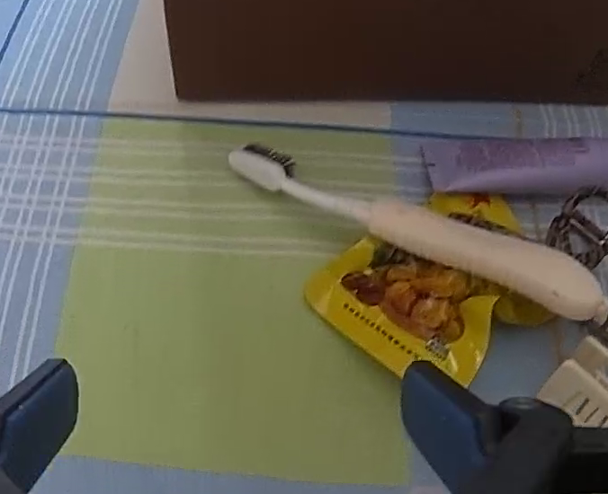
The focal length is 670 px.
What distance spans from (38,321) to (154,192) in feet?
0.270

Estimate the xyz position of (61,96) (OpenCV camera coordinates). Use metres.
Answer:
(-0.128, -0.080, 0.333)

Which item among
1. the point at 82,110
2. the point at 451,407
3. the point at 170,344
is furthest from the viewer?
the point at 82,110

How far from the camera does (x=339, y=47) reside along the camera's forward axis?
1.003 feet

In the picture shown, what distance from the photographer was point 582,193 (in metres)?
0.286

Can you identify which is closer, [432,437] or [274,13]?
[432,437]

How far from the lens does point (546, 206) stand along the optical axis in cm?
32.0

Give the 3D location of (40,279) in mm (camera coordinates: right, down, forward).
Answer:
(-117, 16, 282)

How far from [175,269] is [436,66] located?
6.31 inches

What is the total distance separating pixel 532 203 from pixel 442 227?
0.249ft

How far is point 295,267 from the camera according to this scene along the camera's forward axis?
295 millimetres

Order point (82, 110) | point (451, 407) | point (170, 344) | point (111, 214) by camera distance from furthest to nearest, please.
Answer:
point (82, 110)
point (111, 214)
point (170, 344)
point (451, 407)

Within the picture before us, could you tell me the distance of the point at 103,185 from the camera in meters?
0.309

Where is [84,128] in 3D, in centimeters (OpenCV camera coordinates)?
(-11.1, -6.0, 32.4)

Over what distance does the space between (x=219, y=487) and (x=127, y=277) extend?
10.1cm

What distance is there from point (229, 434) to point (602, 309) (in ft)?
0.520

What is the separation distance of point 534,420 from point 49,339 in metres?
0.224

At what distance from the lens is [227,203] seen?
1.014 feet

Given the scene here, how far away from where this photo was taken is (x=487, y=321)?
25.6 cm

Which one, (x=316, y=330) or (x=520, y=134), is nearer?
(x=316, y=330)

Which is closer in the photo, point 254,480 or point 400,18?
point 254,480

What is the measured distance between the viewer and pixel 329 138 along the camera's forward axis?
33.1 cm

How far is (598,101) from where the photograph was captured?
0.350 metres
